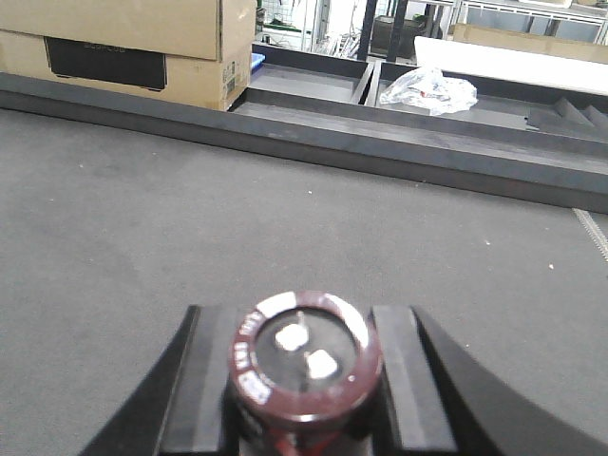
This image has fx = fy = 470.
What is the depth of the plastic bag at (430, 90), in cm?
151.5
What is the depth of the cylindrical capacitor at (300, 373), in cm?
8.8
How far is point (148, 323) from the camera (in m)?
0.540
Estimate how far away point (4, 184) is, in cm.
74.7
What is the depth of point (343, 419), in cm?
8.3
